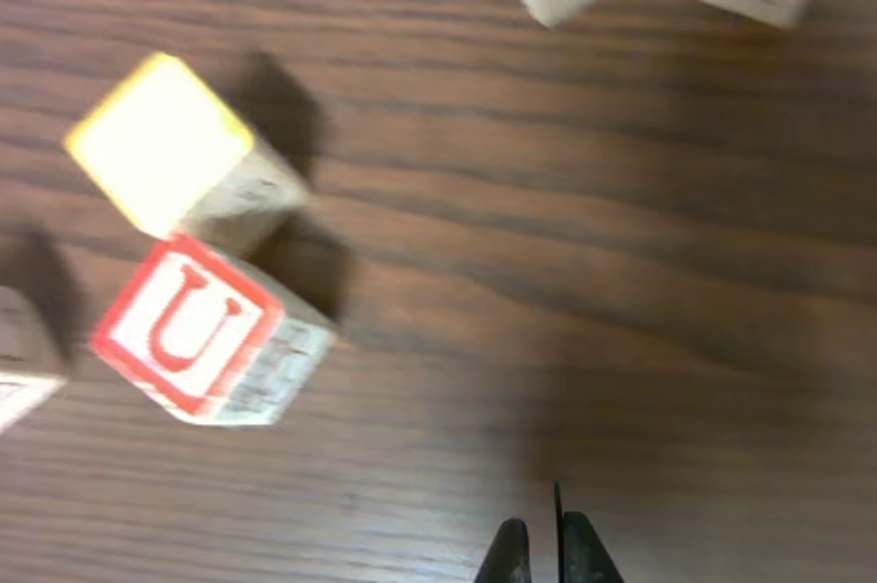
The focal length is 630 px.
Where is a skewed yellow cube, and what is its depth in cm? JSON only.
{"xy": [194, 176], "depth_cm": 12.9}
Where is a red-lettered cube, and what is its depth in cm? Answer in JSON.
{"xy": [211, 336], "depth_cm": 12.6}
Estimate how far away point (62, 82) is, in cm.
17.1
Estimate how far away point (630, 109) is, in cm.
15.6
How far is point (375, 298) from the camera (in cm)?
15.5
